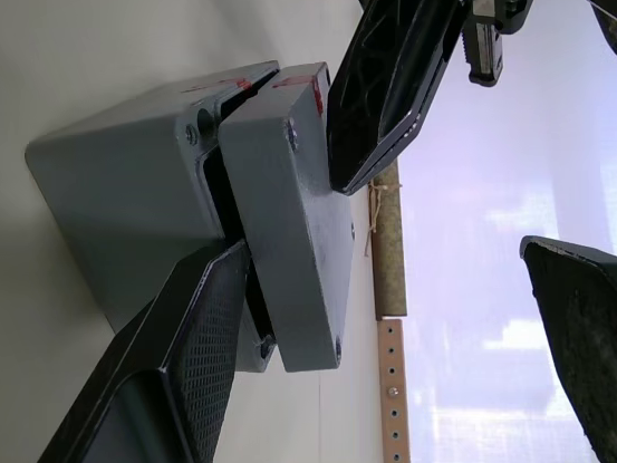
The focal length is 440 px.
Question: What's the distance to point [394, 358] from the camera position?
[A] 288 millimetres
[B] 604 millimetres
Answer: B

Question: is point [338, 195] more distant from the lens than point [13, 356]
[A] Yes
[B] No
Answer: A

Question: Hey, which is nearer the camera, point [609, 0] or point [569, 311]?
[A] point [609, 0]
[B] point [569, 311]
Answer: B

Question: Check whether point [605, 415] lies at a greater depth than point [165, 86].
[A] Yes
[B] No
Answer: B

